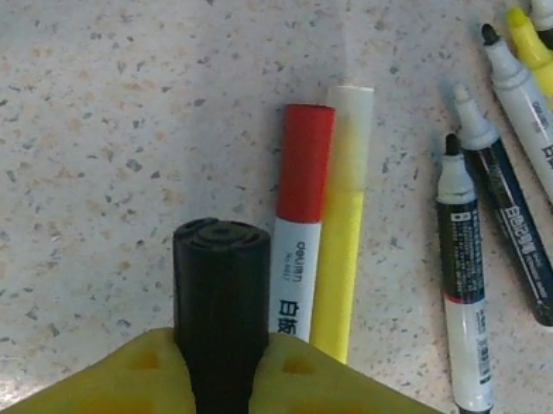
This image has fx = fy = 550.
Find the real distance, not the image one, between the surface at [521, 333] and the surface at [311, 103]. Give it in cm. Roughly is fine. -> 17 centimetres.
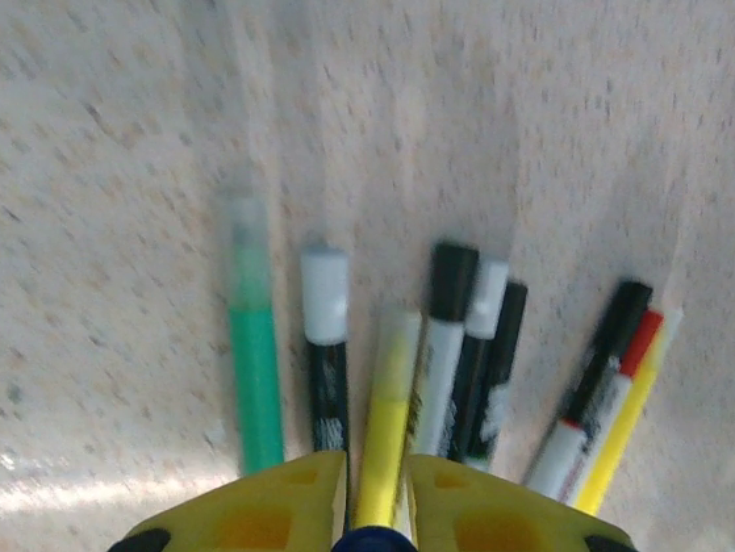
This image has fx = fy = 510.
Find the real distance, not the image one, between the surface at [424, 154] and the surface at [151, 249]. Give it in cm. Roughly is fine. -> 10 centimetres.
